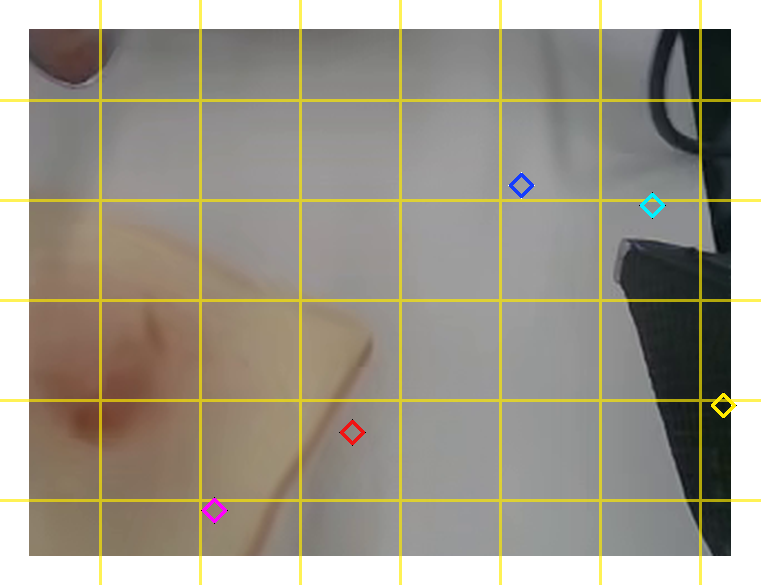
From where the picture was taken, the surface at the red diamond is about 242 mm away.
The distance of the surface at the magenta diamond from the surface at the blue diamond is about 158 mm.
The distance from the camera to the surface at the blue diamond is 313 mm.
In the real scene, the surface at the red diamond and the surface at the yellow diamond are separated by 162 mm, point to point.
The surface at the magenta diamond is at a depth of 219 mm.
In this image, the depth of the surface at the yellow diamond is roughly 87 mm.
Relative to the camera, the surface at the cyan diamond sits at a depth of 316 mm.
